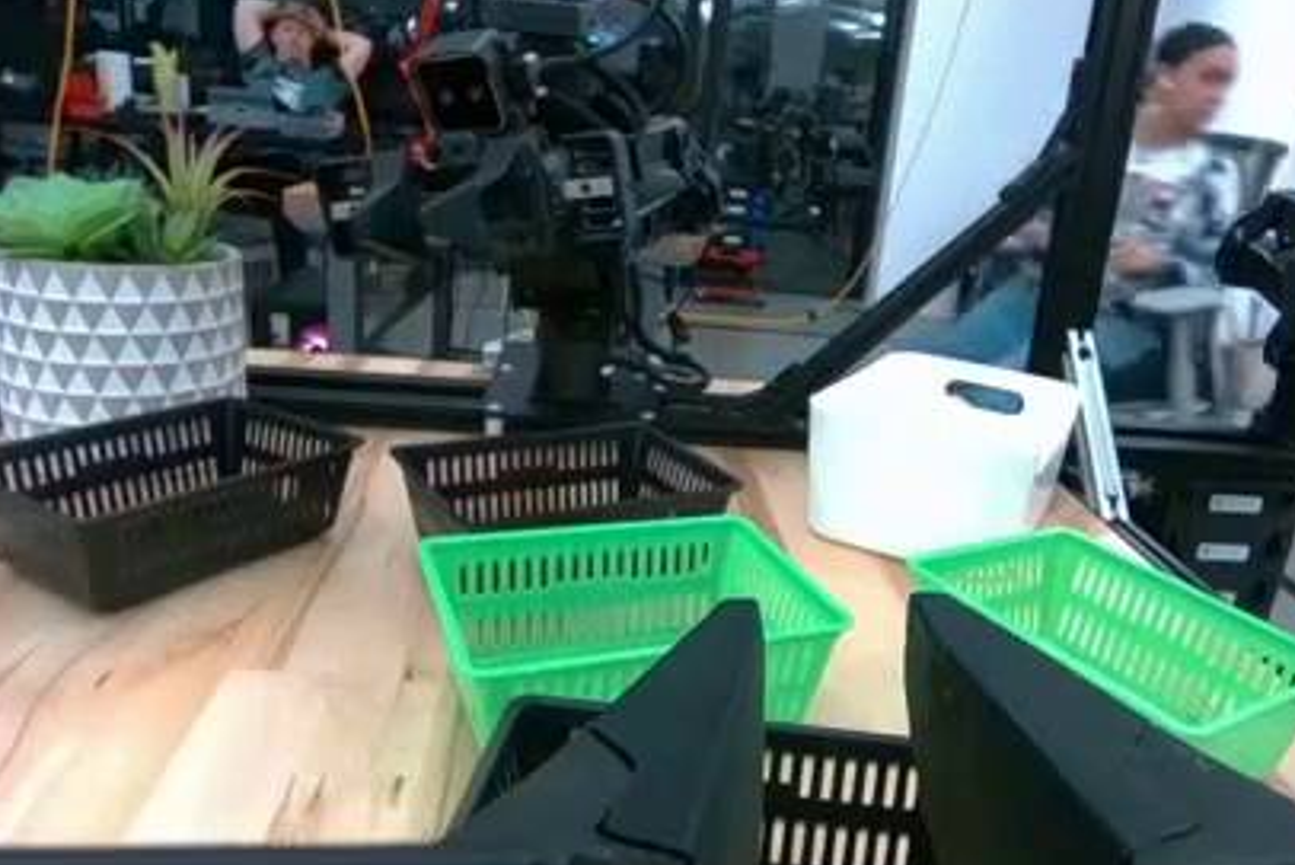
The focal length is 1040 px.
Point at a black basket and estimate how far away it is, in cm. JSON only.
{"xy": [610, 470], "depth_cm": 61.9}
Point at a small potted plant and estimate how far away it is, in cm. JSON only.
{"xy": [113, 279], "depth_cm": 55.6}
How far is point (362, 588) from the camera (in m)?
0.505
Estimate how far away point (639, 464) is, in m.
0.622
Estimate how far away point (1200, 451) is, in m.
0.827
